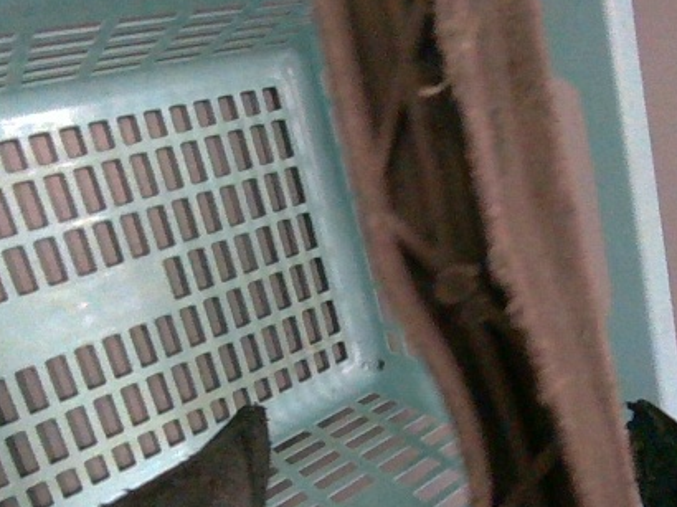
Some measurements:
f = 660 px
- I'd like the distance from the camera to point (291, 314).
a. 126 centimetres b. 233 centimetres c. 68 centimetres d. 37 centimetres
- d. 37 centimetres
- Point (266, 243) is how far from point (291, 314)?
a. 4 centimetres b. 8 centimetres
- a. 4 centimetres
- How far is it from point (321, 350) over to point (111, 165)?
a. 15 centimetres b. 9 centimetres c. 5 centimetres
- a. 15 centimetres
- depth from camera for point (321, 350)
a. 38 centimetres b. 83 centimetres
- a. 38 centimetres
- Checking: how far is point (111, 165) from my camera right now?
a. 54 centimetres b. 91 centimetres c. 32 centimetres
- c. 32 centimetres
